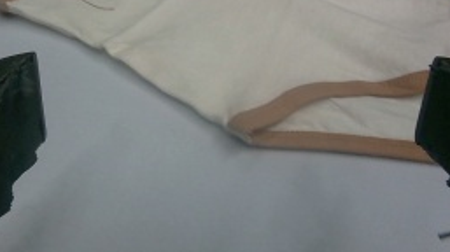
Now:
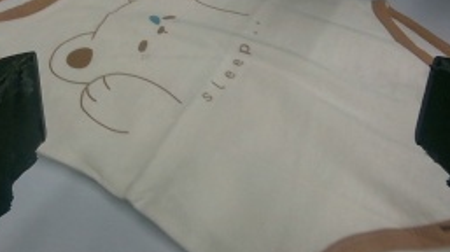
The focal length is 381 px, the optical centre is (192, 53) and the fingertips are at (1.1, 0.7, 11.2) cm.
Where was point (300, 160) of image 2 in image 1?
[278, 31]
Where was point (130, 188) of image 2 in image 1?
[107, 40]
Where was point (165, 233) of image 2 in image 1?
[135, 71]
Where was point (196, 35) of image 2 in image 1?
out of view
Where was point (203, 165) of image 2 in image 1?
[182, 30]
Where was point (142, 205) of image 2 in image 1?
[116, 52]
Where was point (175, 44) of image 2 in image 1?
out of view
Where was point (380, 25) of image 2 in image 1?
out of view
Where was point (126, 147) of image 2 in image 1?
[110, 18]
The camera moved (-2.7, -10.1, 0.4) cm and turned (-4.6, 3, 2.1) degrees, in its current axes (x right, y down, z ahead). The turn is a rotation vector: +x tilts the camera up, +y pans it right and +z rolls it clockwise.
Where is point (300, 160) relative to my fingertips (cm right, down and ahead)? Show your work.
In image 1: (278, 31)
Lens distortion: small
Without the rotation = (278, 31) rotated by (4.6, -3, -2.1) degrees = (256, -2)
Parallax in y = -2 − 160 = -162 px
Pixels from centre = -2 − 53 = -55 px
Depth = (focal length × move down − pixels from centre × move ahead) ÷ parallax = (381 × (-10.1) − (-55) × 0.4) ÷ (-162) = (-3848.1 − (-22)) ÷ (-162) = -3826.1 ÷ (-162) = 23.6 cm
Right of the camera = (x − centre x) × depth ÷ focal length = (300 − 192) × 23.6 ÷ 381 = 6.7 cm
Down from the camera = (y − centre y) × depth ÷ focal length = (160 − 53) × 23.6 ÷ 381 = 6.6 cm
From the fingertips = (right, down, depth) − fingertips = (6.7, 6.6, 23.6) − (1.1, 0.7, 11.2) = (5.6, 5.9, 12.4) cm
Between the fingers? no
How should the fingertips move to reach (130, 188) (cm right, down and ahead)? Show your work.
In image 1: (107, 40)
Lens distortion: small
Without the rotation = (107, 40) rotated by (4.6, -3, -2.1) degrees = (84, 12)
Parallax in y = 12 − 188 = -176 px
Pixels from centre = 12 − 53 = -41 px
Depth = (focal length × move down − pixels from centre × move ahead) ÷ parallax = (381 × (-10.1) − (-41) × 0.4) ÷ (-176) = (-3848.1 − (-16.4)) ÷ (-176) = -3831.7 ÷ (-176) = 21.8 cm
Right of the camera = (x − centre x) × depth ÷ focal length = (130 − 192) × 21.8 ÷ 381 = -3.5 cm
Down from the camera = (y − centre y) × depth ÷ focal length = (188 − 53) × 21.8 ÷ 381 = 7.7 cm
From the fingertips = (right, down, depth) − fingertips = (-3.5, 7.7, 21.8) − (1.1, 0.7, 11.2) = (-4.6, 7.0, 10.6) cm
Between the fingers? no
